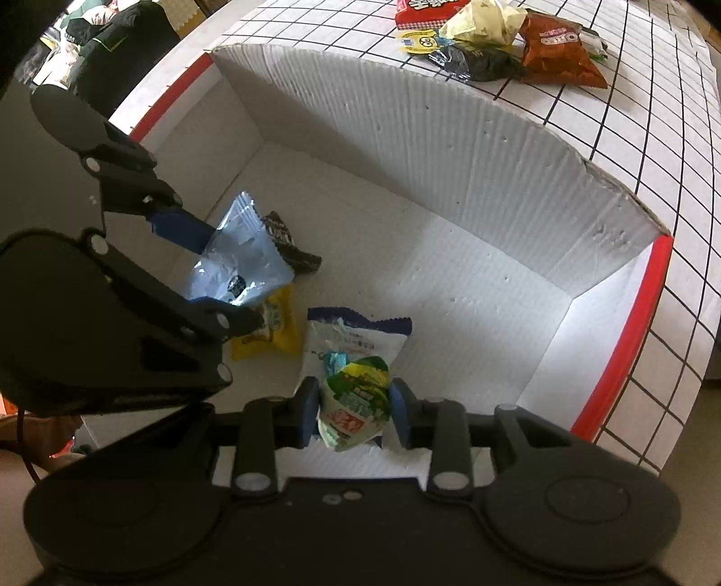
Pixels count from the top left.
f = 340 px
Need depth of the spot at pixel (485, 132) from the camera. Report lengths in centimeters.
12.1 centimeters
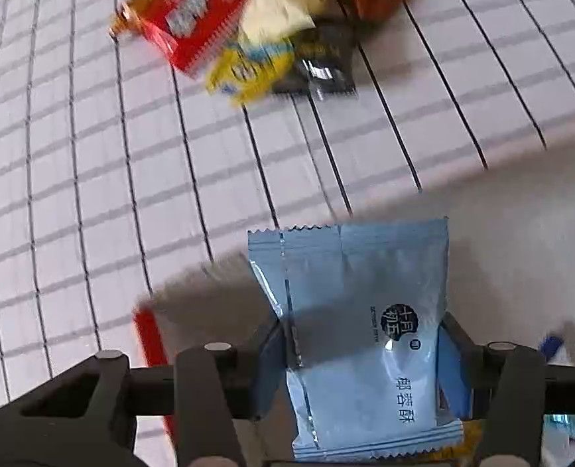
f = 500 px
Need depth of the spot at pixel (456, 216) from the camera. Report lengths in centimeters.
23.4 centimeters
